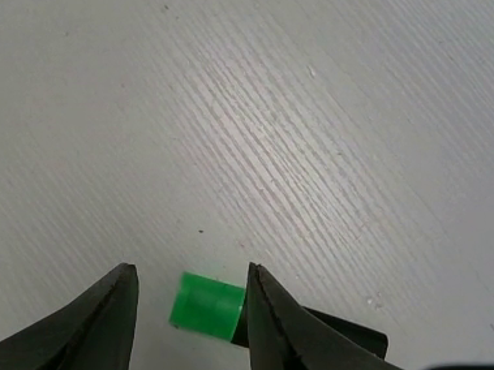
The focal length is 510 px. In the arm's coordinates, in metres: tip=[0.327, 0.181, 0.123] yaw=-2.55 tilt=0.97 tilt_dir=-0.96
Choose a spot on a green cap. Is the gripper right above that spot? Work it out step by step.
Green cap: at (207, 304)
Where the gripper would land: (204, 271)
Error right in the picture ≈ 0.003 m
Error up in the picture ≈ -0.015 m
Picture right, in the arm's axes = (cos(yaw), sin(yaw)) = (cos(-2.55), sin(-2.55)) = (-0.830, -0.558)
Picture up, in the arm's axes = (-sin(yaw), cos(yaw)) = (0.558, -0.830)
Move = error right × picture right + error up × picture up = 0.003 × (-0.830, -0.558) + (-0.015) × (0.558, -0.830) = (-0.011, 0.011) m
Goal = tip + move = (0.327, 0.181) + (-0.011, 0.011) = (0.316, 0.192) m
Length of the move = √((-0.011)² + 0.011²) = 0.016 m
Lined up (within 0.02 m)? 0.016 < 0.02, so yes
